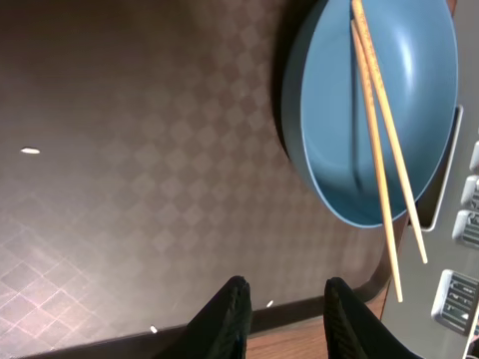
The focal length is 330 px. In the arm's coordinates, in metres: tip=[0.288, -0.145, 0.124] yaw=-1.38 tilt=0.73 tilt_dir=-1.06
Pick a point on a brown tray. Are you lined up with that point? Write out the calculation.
Brown tray: pixel (159, 203)
Going straight down, the gripper lands at: (141, 195)
Gap right in the picture ≈ 0.011 m
Gap up in the picture ≈ -0.008 m
Picture right, in the arm's axes = (cos(yaw), sin(yaw)) = (cos(-1.38), sin(-1.38)) = (0.190, -0.982)
Picture up, in the arm's axes = (-sin(yaw), cos(yaw)) = (0.982, 0.190)
Move = gap right · picture right + gap up · picture up = 0.011 · (0.190, -0.982) + (-0.008) · (0.982, 0.190) = (-0.006, -0.012) m
Goal = tip + move = (0.288, -0.145) + (-0.006, -0.012) = (0.282, -0.157) m
Length of the move = √((-0.006)² + (-0.012)²) = 0.013 m
Lined up (within 0.02 m)? 0.013 < 0.02, so yes
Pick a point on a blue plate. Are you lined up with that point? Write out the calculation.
Blue plate: pixel (325, 131)
Going straight down, the gripper lands at: (141, 195)
Gap right in the picture ≈ 0.151 m
Gap up in the picture ≈ 0.030 m
Picture right, in the arm's axes = (cos(yaw), sin(yaw)) = (cos(-1.38), sin(-1.38)) = (0.190, -0.982)
Picture up, in the arm's axes = (-sin(yaw), cos(yaw)) = (0.982, 0.190)
Move = gap right · picture right + gap up · picture up = 0.151 · (0.190, -0.982) + 0.030 · (0.982, 0.190) = (0.058, -0.143) m
Goal = tip + move = (0.288, -0.145) + (0.058, -0.143) = (0.346, -0.288) m
Length of the move = √(0.058² + (-0.143)²) = 0.154 m
Lined up (within 0.02 m)? 0.154 ≥ 0.02, so no
